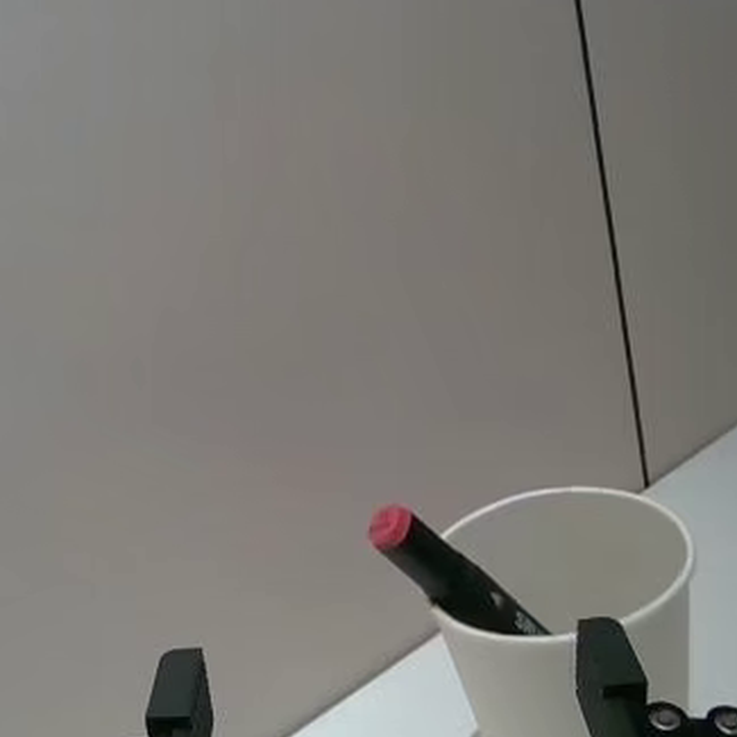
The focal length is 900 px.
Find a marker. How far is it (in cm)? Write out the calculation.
Location: (456, 586)
Edge pixels: (435, 605), (471, 561)
Apparent size = √((471 − 435)² + (605 − 561)²) = 57 px
Real size ≈ 1.8 cm
Distance from the camera = focal length × real size ÷ apparent size = 900 × 1.8 ÷ 57 = 28.4 cm
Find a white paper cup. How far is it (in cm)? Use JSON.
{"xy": [577, 552], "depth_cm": 32.9}
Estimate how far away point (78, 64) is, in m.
0.317
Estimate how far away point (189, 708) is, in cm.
16.0
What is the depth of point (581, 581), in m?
0.331
